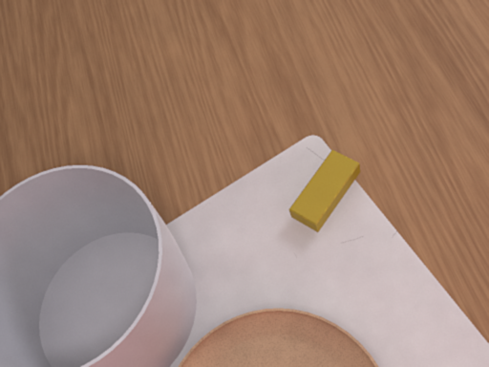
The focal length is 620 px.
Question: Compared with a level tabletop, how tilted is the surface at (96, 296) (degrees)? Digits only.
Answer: 0

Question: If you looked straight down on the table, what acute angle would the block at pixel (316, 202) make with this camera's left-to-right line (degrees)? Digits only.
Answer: 53

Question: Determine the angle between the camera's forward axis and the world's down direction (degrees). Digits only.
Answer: 30

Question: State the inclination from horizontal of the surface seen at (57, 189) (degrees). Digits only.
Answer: 88

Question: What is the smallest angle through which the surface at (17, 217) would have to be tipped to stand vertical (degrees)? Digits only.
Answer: 2

